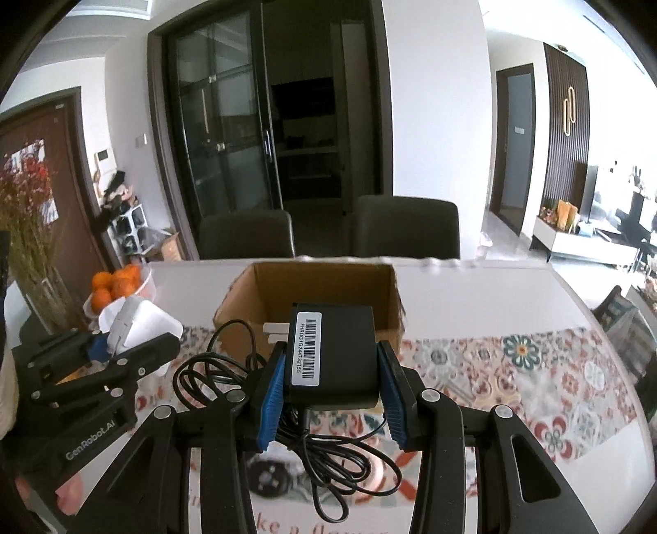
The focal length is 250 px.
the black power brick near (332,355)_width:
4.1 centimeters
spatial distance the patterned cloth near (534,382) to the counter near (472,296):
25.8 centimeters
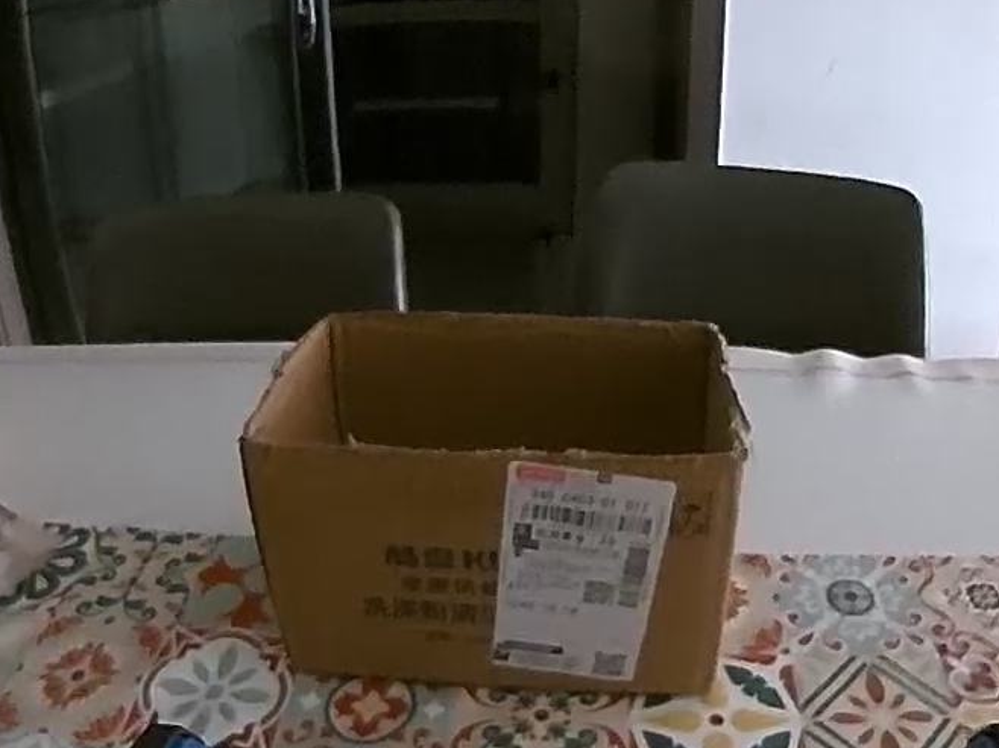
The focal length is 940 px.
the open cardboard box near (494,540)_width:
23.6 centimeters
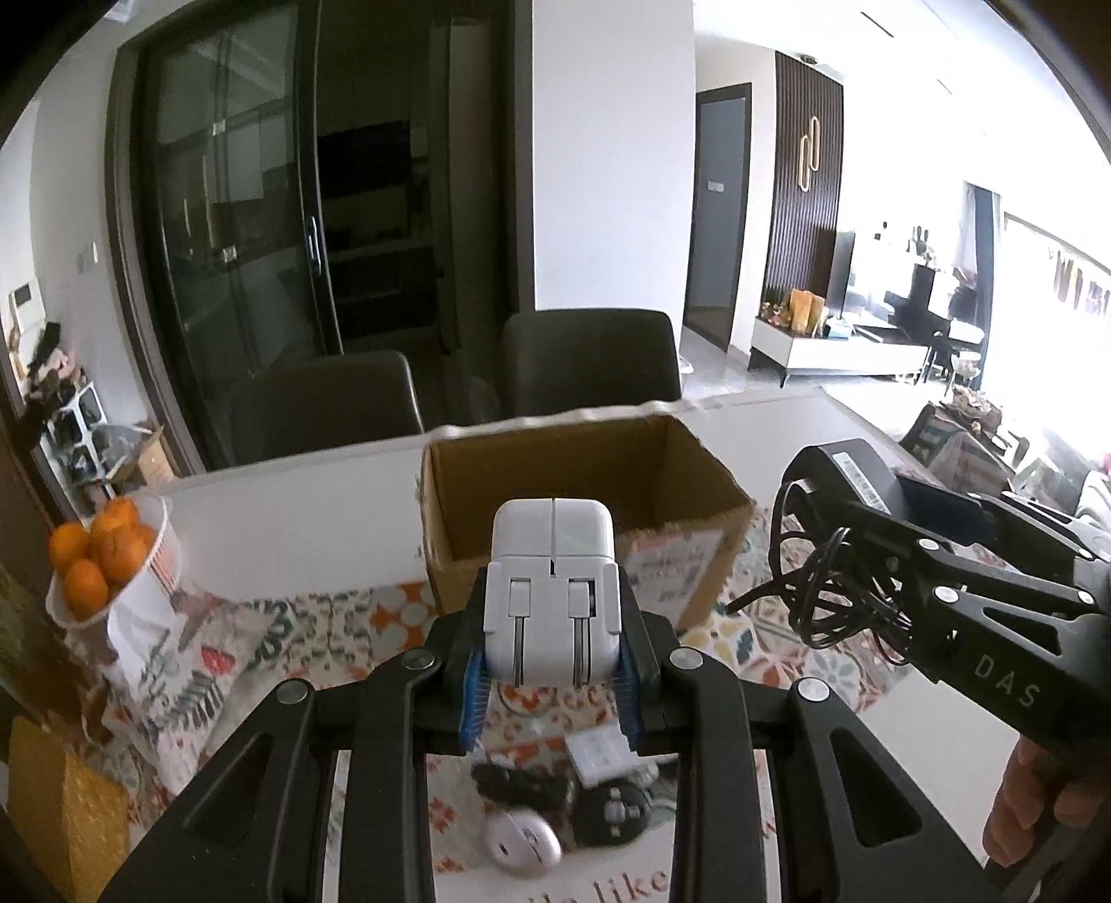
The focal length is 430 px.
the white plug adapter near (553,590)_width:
3.0 centimeters
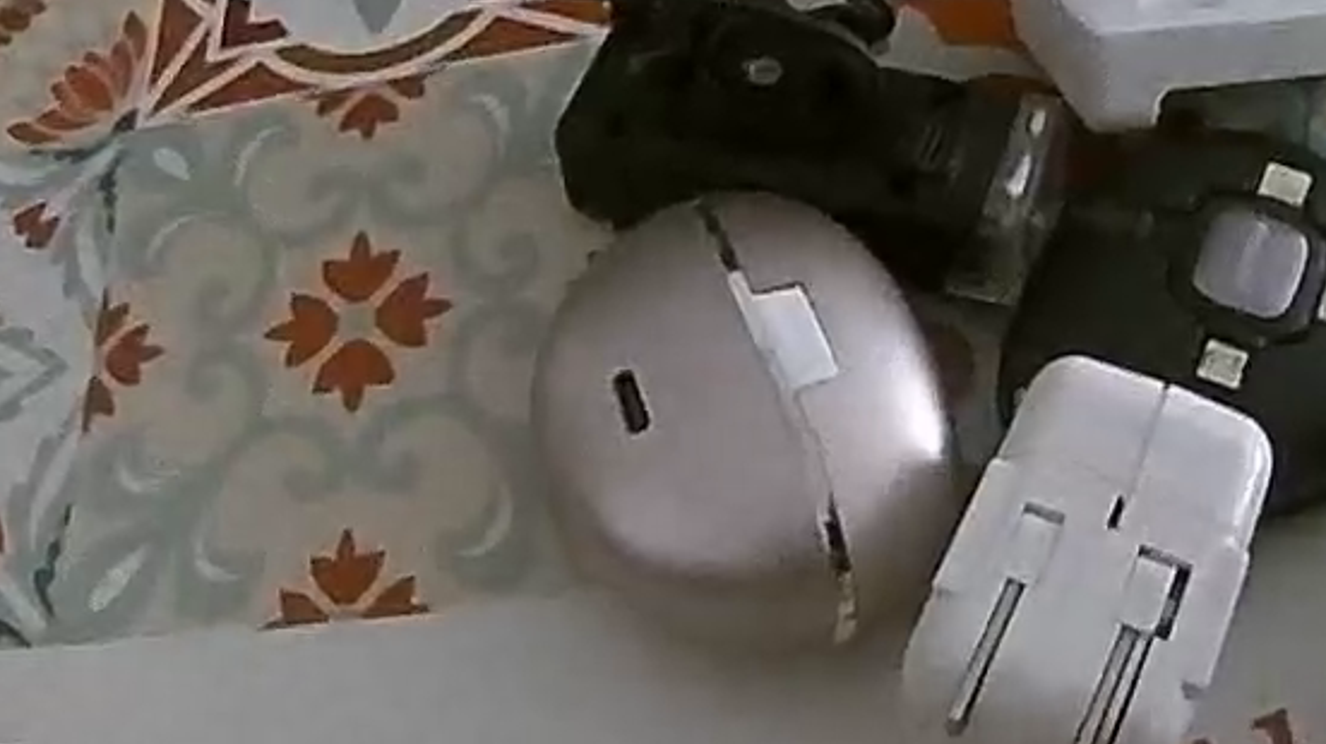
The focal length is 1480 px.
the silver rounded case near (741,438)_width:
5.1 centimeters
